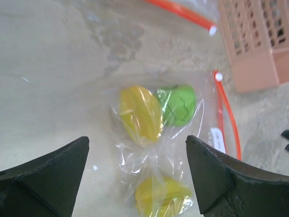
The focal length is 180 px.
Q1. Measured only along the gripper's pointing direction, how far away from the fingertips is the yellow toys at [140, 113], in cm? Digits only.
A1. 7.8

